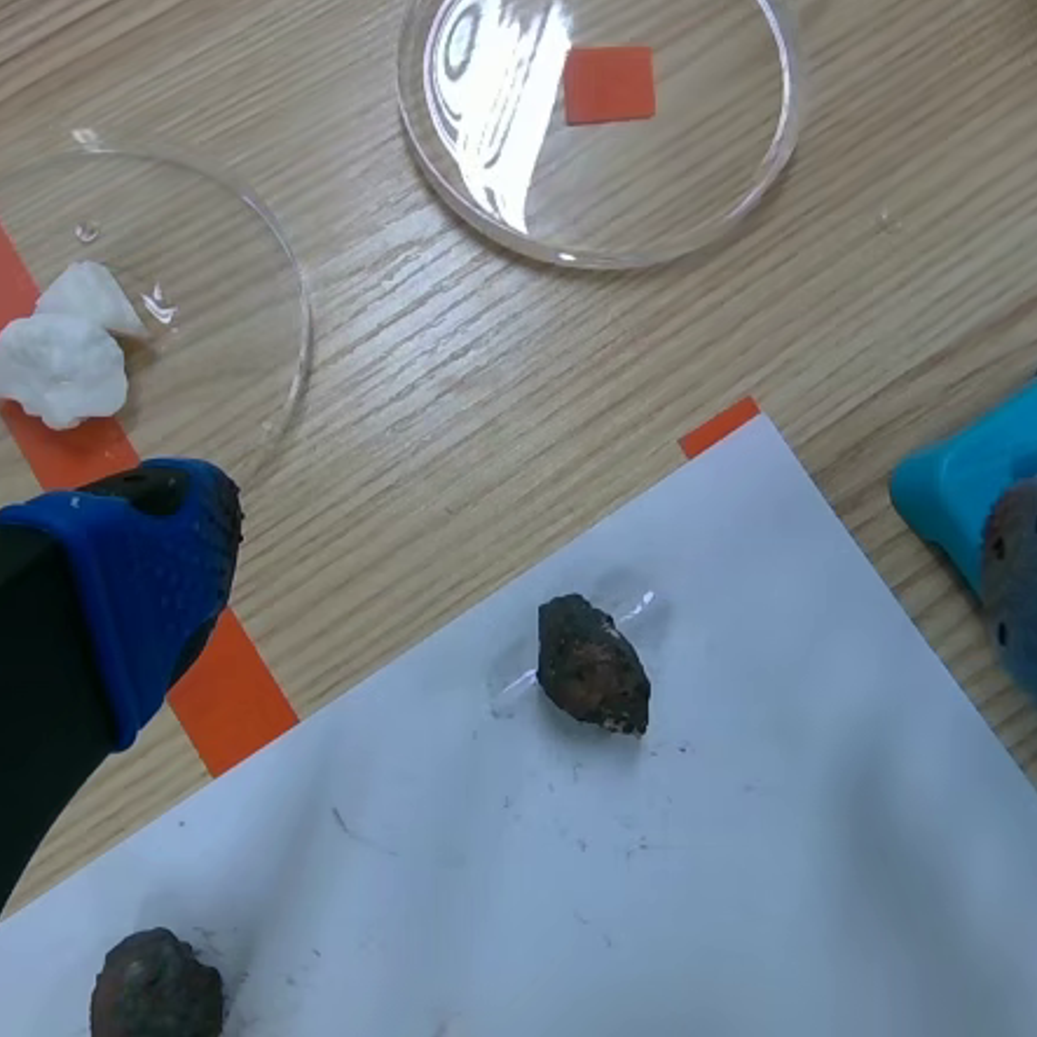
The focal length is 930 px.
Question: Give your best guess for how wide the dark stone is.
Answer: 0.8 inches

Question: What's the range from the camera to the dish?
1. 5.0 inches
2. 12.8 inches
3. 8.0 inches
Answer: 3.

